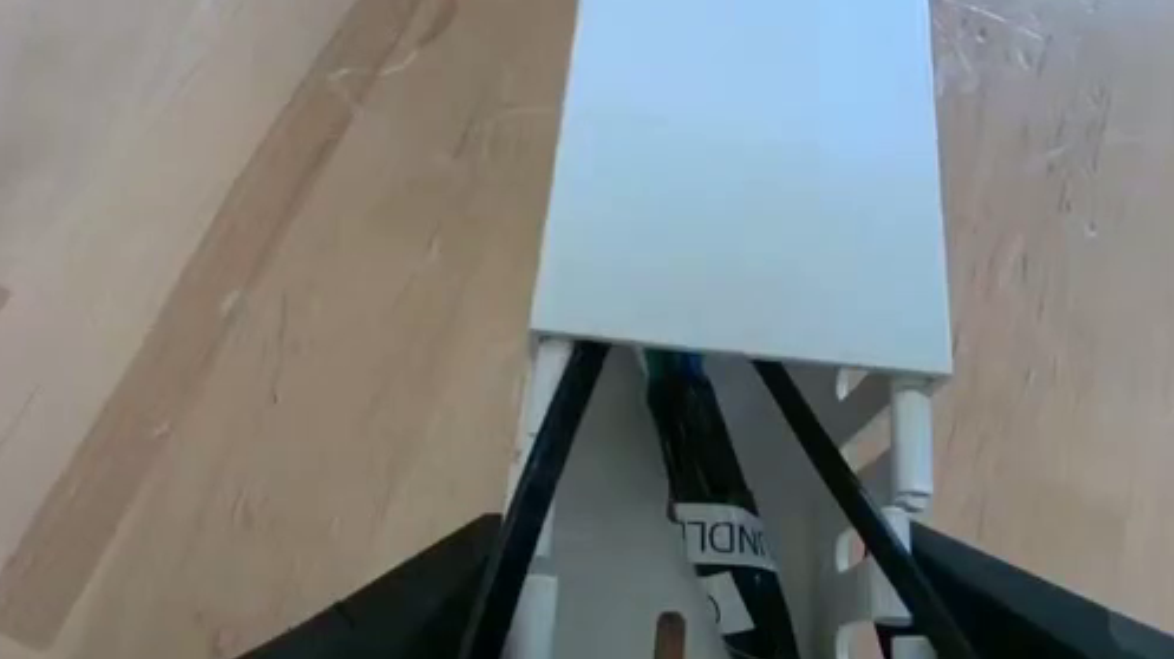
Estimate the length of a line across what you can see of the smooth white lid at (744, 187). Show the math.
True size: about 4.7 cm
Endpoints: (553, 187), (938, 187)
Size in the image = 938 - 553 = 385 px
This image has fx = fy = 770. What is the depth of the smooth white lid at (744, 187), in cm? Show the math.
Distance = focal length * true size / size in the image = 770 * 4.7 / 385 = 9.4 cm
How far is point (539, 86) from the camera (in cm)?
16.9
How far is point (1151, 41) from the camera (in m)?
0.185
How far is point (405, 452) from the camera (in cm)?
14.1
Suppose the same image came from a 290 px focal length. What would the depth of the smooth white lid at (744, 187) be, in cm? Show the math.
Distance = focal length * true size / size in the image = 290 * 4.7 / 385 = 3.5 cm
